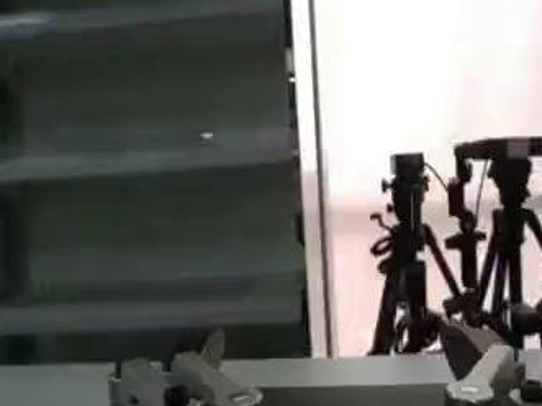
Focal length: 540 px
1. distance camera the spot at <64, 66>
Write numbers in words.
One hundred sixty-six centimetres
2. distance camera the spot at <344, 36>
Write numbers in words.
One hundred sixty-nine centimetres
3. distance camera the spot at <182, 121>
Write numbers in words.
One hundred sixty-three centimetres
